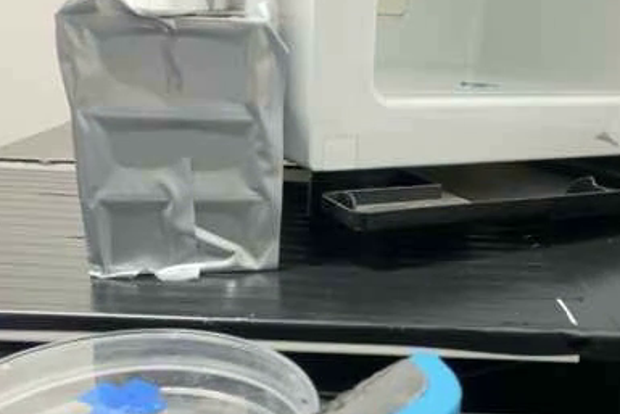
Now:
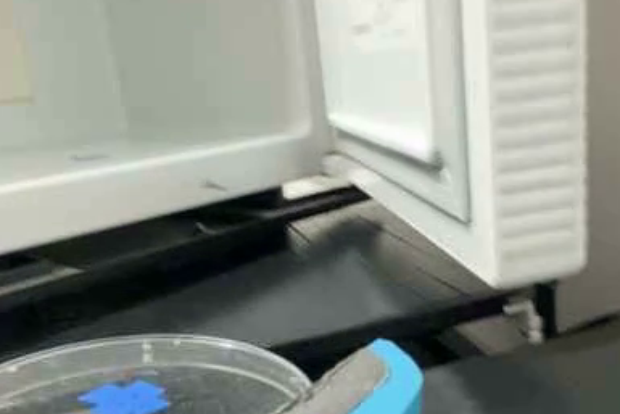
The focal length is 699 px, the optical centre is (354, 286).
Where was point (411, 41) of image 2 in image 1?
out of view
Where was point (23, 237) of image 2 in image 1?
[429, 155]
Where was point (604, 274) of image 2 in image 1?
out of view
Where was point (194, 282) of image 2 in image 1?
[578, 240]
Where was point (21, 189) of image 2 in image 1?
[442, 105]
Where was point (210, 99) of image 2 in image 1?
[594, 42]
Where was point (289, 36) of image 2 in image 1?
out of view
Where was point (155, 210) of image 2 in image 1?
[547, 153]
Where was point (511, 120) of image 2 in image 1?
out of view
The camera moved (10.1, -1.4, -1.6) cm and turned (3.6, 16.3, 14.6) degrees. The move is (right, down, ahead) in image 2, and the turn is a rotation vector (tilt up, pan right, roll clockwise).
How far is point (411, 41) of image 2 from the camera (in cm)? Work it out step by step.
Match in image 1: out of view, so can't triangulate
Estimated depth ≈ 30.8 cm
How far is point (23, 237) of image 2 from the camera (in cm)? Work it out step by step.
Match in image 1: (429, 155)
Lens distortion: small
With the camera's turn undone = (429, 155) rotated by (-3.6, -16.3, -14.6) degrees = (200, 209)
Shift in x = 200 - 23 = 177 px
Pixels from centre = 200 - 354 = -154 px
Depth = (focal length · move right - pixels from centre · move ahead) / shift = (699 · 10.1 - (-154) · (-1.6)) / 177 = (7059.9 - 246.4) / 177 = 6813.5 / 177 = 38.5 cm
